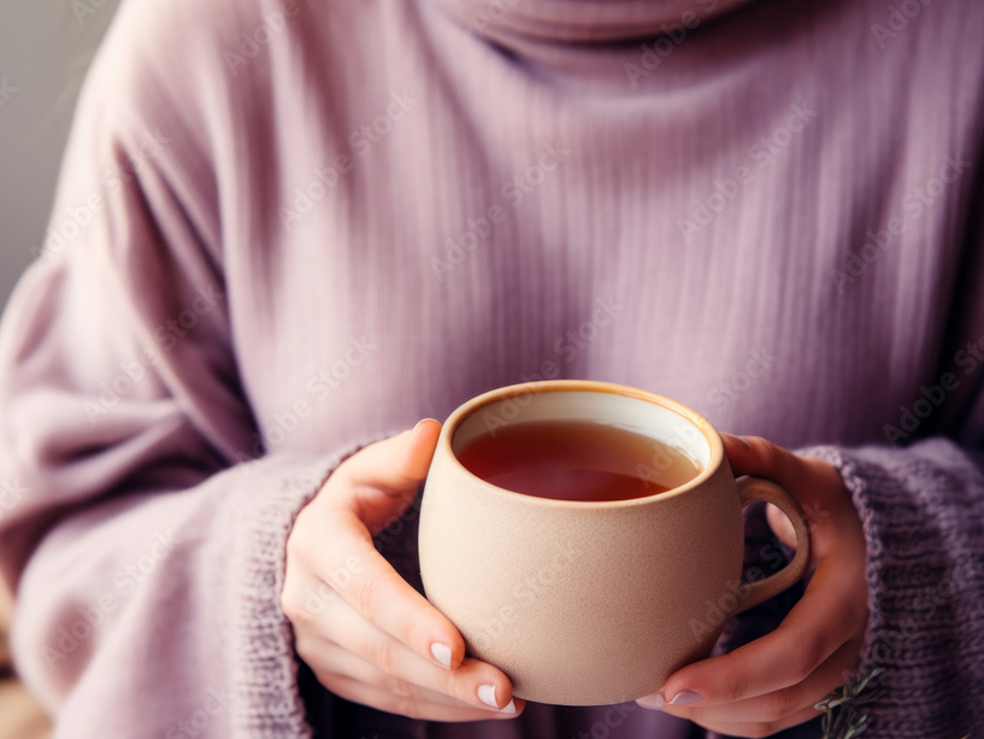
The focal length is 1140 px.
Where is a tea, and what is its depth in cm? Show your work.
Position in the image: (576, 461)
Opposite edges: (458, 453), (699, 470)
Size in pixels = sqrt((699 - 458)^2 + (470 - 453)^2) = 242 px
Physical size ≈ 8.3 cm
Distance = focal length * physical size / size in pixels = 1140 * 8.3 / 242 = 39.1 cm
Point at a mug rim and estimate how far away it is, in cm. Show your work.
Position in the image: (584, 387)
Opposite edges: (442, 426), (724, 450)
Size in pixels = sqrt((724 - 442)^2 + (450 - 426)^2) = 283 px
Physical size ≈ 9.2 cm
Distance = focal length * physical size / size in pixels = 1140 * 9.2 / 283 = 37.1 cm
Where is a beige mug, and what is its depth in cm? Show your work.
Position in the image: (591, 553)
Opposite edges: (418, 543), (805, 564)
Size in pixels = sqrt((805 - 418)^2 + (564 - 543)^2) = 388 px
Physical size ≈ 11.4 cm
Distance = focal length * physical size / size in pixels = 1140 * 11.4 / 388 = 33.5 cm
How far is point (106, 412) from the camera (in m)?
0.564
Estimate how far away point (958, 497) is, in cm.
45.8
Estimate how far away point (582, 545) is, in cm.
32.0
